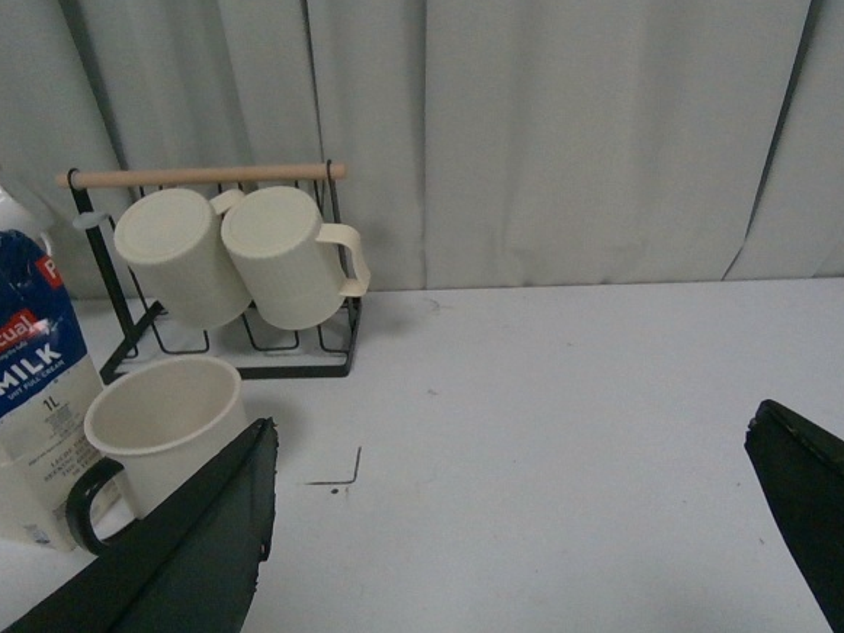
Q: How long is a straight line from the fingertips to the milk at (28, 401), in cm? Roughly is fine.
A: 33
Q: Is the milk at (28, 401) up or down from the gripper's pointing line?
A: down
